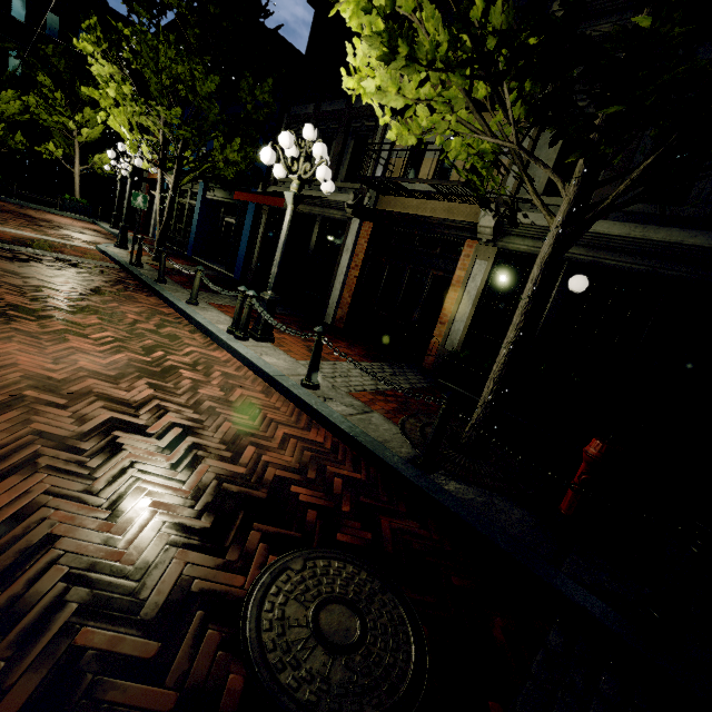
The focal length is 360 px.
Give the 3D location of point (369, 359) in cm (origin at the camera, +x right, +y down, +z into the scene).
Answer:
(30, 8, 773)

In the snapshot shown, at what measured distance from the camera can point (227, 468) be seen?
2.98 meters

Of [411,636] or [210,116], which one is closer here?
[411,636]

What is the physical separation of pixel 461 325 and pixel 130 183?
40.2 feet

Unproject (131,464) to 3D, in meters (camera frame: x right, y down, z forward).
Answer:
(-1.70, 0.82, 2.70)

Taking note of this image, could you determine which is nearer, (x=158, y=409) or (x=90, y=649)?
(x=90, y=649)

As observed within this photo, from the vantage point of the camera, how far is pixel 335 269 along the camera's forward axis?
1095 cm

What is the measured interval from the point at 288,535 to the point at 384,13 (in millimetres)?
4189

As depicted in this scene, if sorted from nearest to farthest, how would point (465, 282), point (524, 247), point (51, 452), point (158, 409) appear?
1. point (51, 452)
2. point (158, 409)
3. point (524, 247)
4. point (465, 282)

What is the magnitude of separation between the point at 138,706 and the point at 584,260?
25.1ft

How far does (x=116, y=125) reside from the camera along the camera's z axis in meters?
9.93

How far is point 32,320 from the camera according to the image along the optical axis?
473 centimetres

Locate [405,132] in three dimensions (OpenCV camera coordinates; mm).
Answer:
(638, -2873, 4586)

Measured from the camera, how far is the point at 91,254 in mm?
10789

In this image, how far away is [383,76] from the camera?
3.86 metres

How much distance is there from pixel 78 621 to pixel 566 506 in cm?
345

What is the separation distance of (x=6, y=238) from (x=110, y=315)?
6.54 meters

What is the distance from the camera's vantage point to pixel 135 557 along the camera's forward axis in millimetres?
1997

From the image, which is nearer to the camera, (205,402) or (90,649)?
(90,649)

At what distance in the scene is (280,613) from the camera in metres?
1.93

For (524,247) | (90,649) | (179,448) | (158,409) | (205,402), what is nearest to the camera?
(90,649)

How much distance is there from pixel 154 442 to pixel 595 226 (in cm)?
725

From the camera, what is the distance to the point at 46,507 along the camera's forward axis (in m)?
2.13
